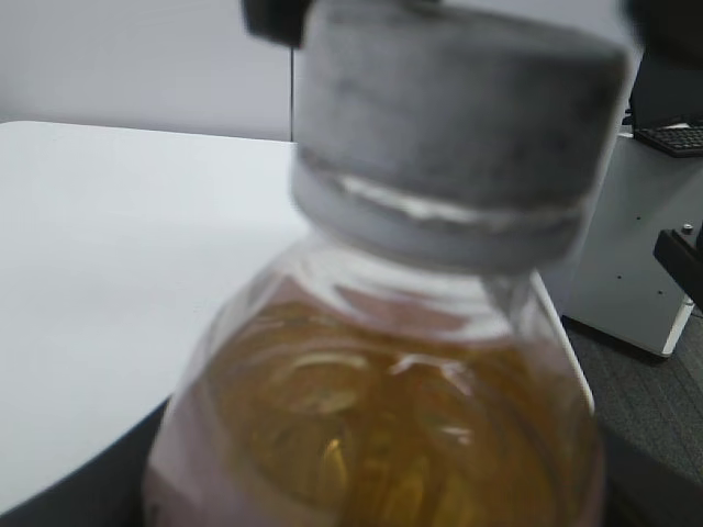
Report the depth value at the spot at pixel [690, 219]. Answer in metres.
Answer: ~1.093m
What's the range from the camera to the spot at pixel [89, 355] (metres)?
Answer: ~0.321m
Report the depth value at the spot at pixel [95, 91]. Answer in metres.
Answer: ~0.652m
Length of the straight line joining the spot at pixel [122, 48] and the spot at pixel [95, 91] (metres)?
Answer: ~0.068m
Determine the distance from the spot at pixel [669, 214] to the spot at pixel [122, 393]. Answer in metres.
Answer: ~1.136m
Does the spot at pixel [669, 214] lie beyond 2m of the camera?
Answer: no
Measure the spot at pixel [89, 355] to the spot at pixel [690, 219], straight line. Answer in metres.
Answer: ~1.143m
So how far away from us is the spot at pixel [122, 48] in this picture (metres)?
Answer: ~0.622m
